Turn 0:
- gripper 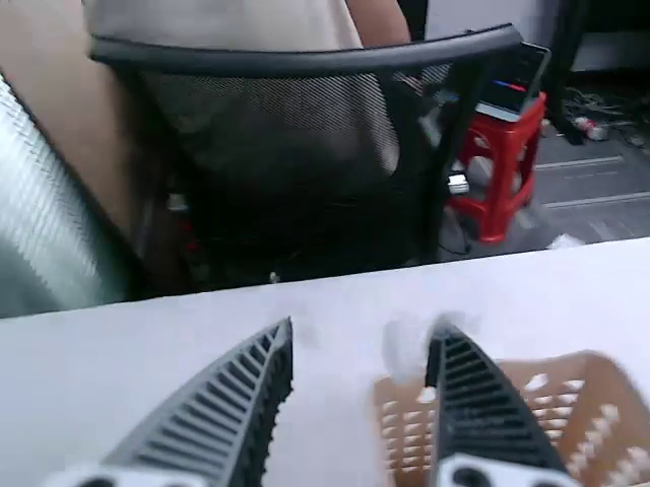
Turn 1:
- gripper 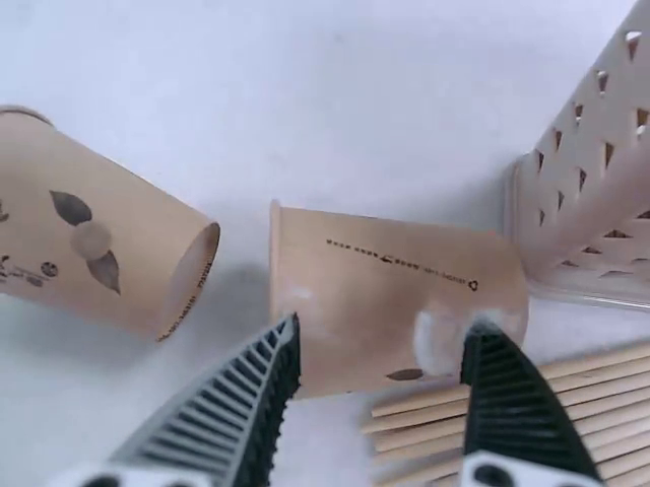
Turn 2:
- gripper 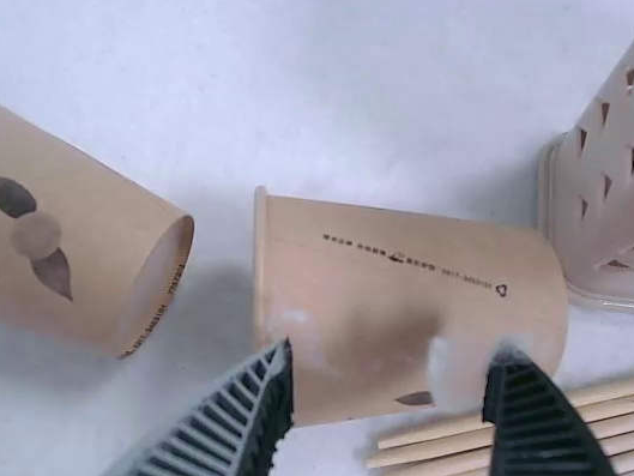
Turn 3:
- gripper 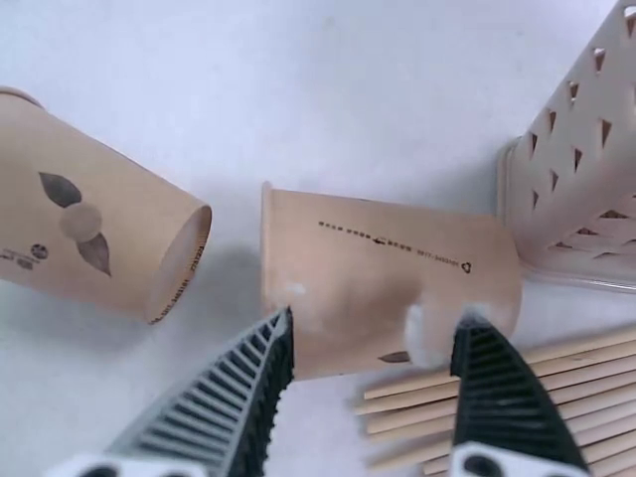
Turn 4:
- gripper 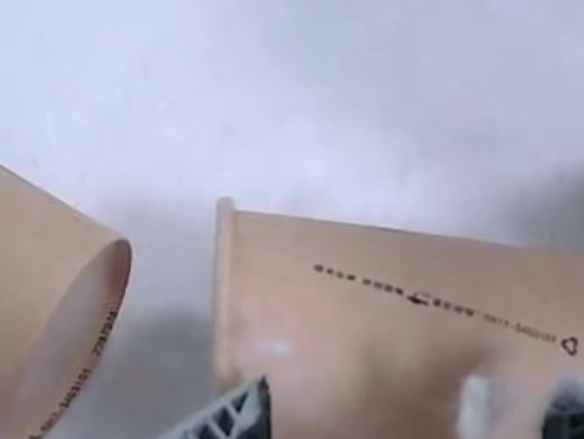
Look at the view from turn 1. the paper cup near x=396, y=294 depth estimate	0.14 metres
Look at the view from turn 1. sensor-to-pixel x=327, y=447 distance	0.19 metres
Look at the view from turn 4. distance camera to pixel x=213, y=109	0.23 metres
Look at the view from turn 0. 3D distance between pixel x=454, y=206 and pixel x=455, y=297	1.11 metres
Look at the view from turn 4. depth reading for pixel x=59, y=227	0.16 metres
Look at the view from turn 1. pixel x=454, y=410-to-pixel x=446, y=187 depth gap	0.03 metres
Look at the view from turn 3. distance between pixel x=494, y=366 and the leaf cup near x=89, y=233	0.13 metres
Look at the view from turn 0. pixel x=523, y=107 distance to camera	1.32 metres
